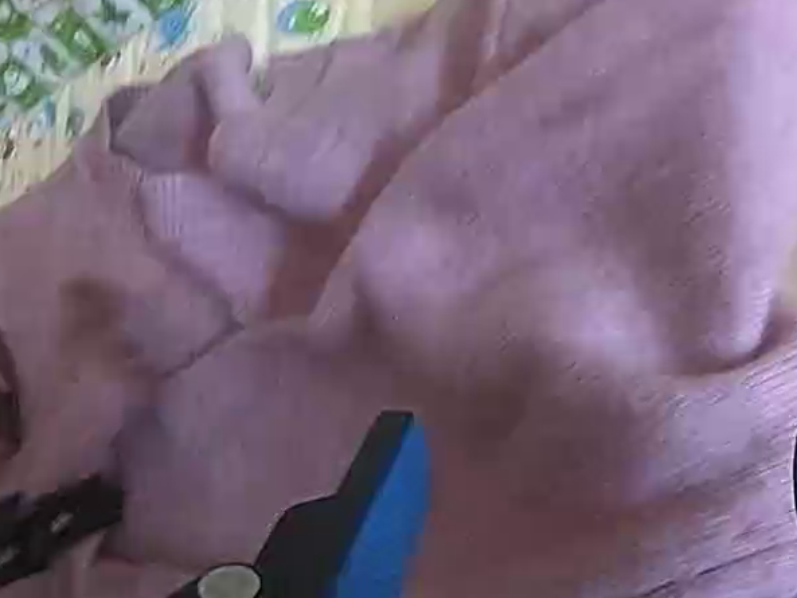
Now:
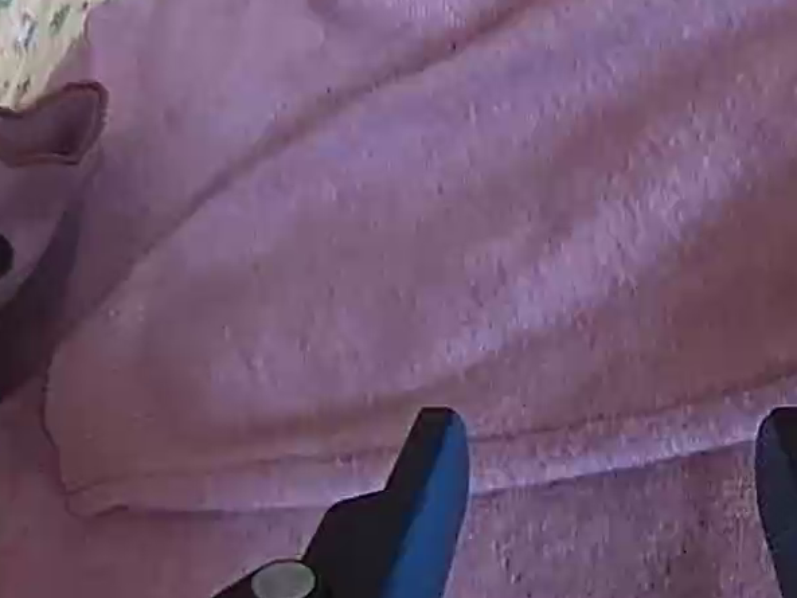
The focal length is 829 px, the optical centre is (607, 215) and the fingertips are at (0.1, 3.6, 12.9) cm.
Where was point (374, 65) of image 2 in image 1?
[197, 303]
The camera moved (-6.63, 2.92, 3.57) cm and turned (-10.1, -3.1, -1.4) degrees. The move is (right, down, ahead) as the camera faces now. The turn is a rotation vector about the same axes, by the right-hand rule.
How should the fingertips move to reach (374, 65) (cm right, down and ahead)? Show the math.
Match in image 1: (197, 303)
Lens distortion: too large to triangulate
Estimated depth ≈ 27.2 cm
Right of the camera ≈ -8.0 cm
Down from the camera ≈ -5.1 cm
Offset = (right, down, depth) − fingertips = (-8.0, -5.1, 27.2) − (0.1, 3.6, 12.9) = (-8.1, -8.7, 14.3) cm
Would closing now pinch that exact spot? no
